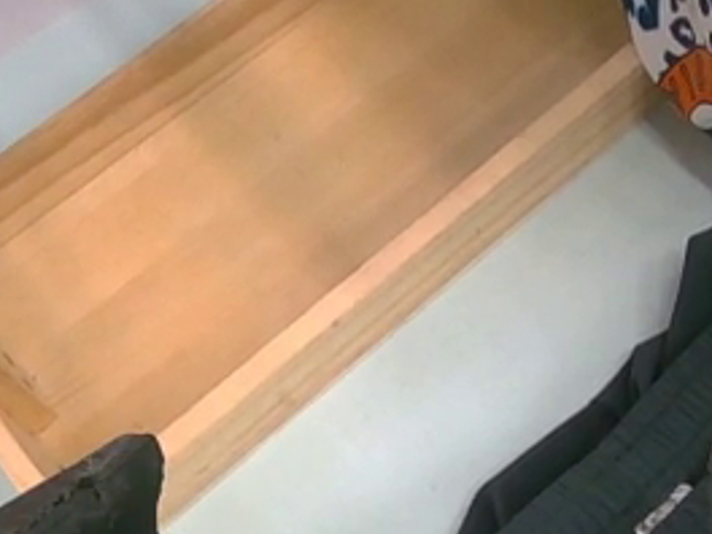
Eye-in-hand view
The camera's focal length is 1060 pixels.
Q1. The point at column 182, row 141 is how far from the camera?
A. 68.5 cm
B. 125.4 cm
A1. A.

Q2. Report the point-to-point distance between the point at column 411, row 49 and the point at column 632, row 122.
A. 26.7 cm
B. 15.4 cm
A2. B.

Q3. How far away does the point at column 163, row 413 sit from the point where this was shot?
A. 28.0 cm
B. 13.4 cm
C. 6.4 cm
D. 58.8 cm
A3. D.

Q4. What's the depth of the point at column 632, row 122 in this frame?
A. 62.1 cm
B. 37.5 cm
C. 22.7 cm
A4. A.

